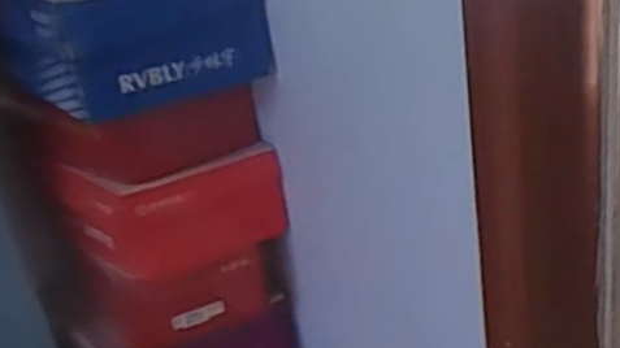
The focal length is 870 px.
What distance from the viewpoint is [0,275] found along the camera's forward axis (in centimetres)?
133.4

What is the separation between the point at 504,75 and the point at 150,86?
0.393 meters

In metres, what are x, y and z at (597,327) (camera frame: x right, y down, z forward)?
(0.291, 0.156, 0.846)

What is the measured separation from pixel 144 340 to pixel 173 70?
0.325 metres

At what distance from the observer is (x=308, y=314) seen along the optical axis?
1152 mm

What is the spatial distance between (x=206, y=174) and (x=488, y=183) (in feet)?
1.312

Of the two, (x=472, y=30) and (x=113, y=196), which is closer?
(x=472, y=30)

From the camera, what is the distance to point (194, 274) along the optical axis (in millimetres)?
1069

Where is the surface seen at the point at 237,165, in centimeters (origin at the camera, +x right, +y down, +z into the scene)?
(-8.1, -0.8, 106.2)

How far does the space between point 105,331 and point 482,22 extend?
0.593 metres

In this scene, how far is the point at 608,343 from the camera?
84.1 centimetres

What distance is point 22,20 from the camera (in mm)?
942

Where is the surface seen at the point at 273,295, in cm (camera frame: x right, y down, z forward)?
(-4.4, 15.7, 113.7)

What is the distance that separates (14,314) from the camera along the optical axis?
139.4 cm

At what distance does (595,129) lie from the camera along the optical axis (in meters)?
0.764

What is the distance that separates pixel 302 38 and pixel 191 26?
4.79 inches

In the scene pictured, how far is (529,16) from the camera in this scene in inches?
26.93

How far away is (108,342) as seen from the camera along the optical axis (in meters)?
1.055

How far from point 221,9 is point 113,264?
308 mm
